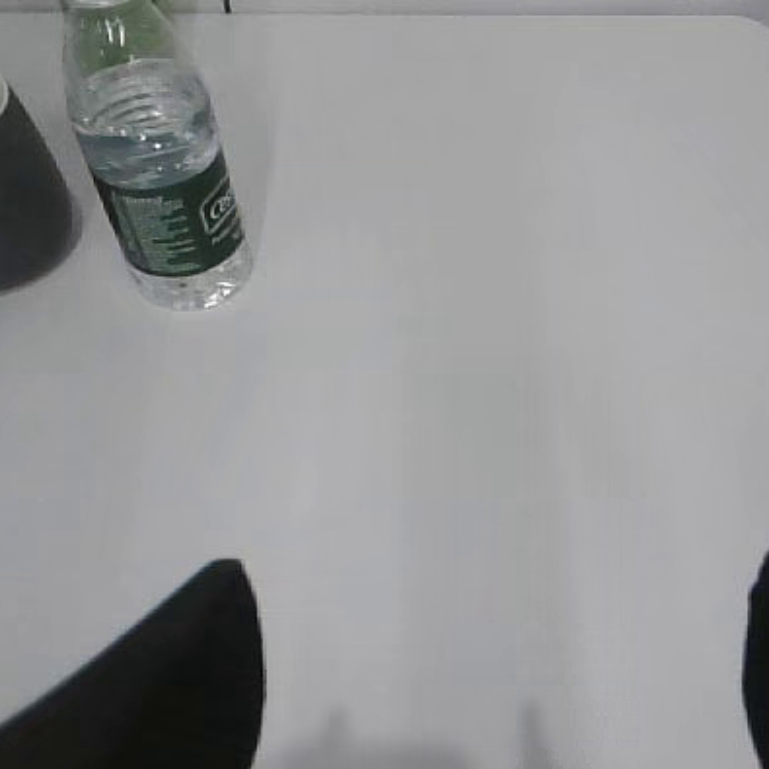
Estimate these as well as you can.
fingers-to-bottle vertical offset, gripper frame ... Up: 3.5 centimeters.
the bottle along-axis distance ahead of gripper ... 31.4 centimeters.
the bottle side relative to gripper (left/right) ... Left.
